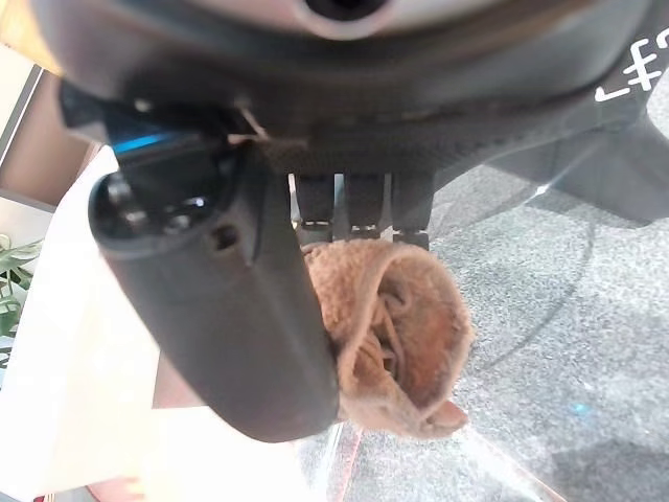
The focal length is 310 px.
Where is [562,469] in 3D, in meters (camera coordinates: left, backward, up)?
(-0.270, -0.370, -0.246)

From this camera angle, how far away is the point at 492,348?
0.45 metres

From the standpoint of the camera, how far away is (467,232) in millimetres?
512

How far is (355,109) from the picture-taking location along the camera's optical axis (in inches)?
2.01

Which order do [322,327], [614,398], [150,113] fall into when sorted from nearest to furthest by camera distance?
[150,113], [322,327], [614,398]

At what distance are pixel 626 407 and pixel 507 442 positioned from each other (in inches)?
5.54

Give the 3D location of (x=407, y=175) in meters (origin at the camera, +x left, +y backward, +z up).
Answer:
(-0.023, -0.098, 0.027)

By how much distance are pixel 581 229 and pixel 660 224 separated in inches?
2.97

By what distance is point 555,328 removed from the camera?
408 mm

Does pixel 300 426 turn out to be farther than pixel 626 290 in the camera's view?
No

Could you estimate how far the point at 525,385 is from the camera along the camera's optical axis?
0.41m

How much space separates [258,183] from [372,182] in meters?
0.06

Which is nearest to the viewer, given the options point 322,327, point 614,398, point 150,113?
point 150,113

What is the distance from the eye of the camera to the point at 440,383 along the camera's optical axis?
9.1cm

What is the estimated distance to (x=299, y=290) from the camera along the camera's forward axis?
0.06m

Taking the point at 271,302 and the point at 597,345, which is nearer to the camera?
the point at 271,302

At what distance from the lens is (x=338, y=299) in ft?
0.28

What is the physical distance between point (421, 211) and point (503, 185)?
464 millimetres

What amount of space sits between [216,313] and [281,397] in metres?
0.03

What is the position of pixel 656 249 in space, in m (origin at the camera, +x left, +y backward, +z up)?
(-0.372, -0.359, 0.014)

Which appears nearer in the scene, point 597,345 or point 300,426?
point 300,426

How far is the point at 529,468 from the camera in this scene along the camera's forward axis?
391mm
